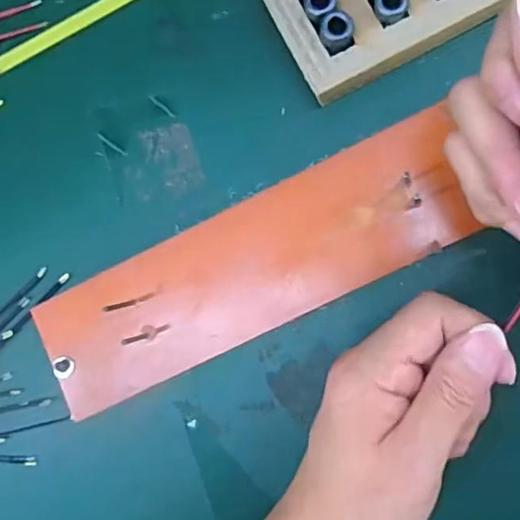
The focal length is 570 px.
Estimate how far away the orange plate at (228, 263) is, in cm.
32.2
